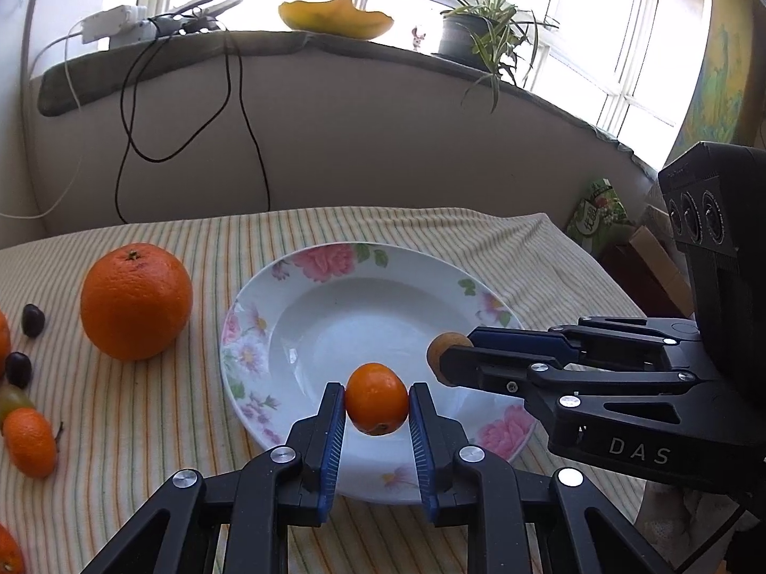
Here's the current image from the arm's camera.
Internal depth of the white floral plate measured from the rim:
3.0 cm
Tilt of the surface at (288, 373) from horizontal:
33°
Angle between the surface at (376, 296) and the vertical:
62°
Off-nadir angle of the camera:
51°
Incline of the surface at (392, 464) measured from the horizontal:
36°
